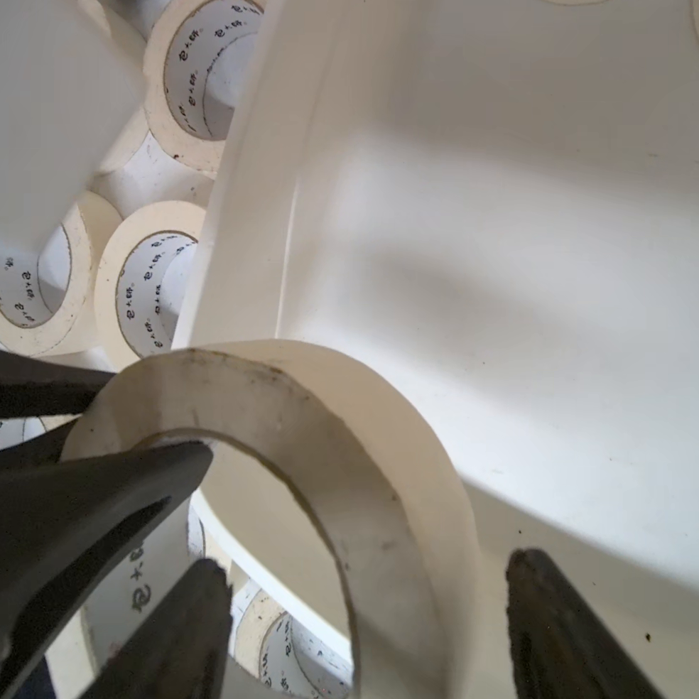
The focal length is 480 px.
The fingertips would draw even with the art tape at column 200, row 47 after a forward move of 10.6 inches.
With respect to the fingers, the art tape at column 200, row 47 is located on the left.
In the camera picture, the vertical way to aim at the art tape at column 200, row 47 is up.
